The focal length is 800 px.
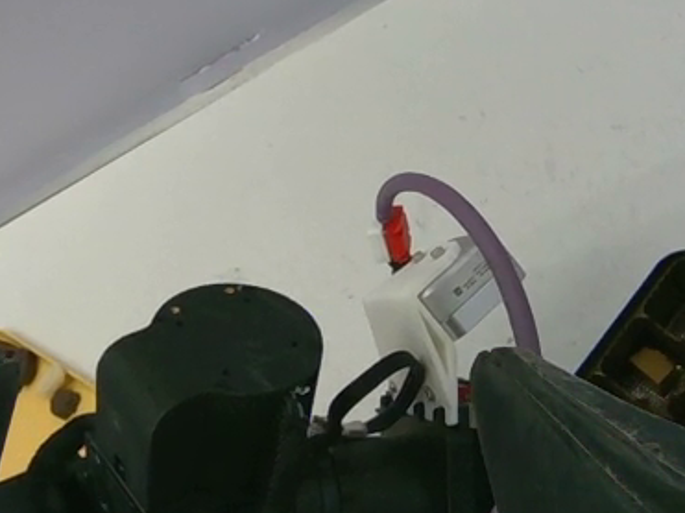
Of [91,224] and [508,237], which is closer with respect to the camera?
[508,237]

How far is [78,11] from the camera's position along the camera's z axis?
729 millimetres

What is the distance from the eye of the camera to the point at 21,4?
703 mm

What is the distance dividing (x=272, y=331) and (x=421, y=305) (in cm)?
6.9

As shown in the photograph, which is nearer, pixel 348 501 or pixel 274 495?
pixel 274 495

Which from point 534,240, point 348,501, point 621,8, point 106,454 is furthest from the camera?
point 621,8

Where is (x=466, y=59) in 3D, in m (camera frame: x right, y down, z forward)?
(0.102, -0.166, 0.694)

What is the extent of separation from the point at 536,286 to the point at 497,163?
4.32 inches

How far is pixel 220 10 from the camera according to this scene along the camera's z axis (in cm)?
77.5

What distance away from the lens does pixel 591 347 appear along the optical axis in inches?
21.57

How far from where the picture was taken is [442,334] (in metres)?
0.308

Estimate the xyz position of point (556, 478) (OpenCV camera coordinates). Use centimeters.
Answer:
(2.9, 3.1, 11.5)

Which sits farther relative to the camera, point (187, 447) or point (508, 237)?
point (508, 237)

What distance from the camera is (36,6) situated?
710 millimetres

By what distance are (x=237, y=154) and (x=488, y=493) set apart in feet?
1.681

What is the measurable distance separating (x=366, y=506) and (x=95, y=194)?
61.1 centimetres

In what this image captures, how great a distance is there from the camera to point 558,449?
0.115m

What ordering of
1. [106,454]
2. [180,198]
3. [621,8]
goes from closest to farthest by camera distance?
[106,454], [621,8], [180,198]

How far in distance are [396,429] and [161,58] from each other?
58.4 cm

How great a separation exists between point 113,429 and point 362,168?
1.535 feet

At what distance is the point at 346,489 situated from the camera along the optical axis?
11.66 inches

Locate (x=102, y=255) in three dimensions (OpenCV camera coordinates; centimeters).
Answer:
(-24.1, -0.1, 78.1)

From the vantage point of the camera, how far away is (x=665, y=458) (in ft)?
0.308
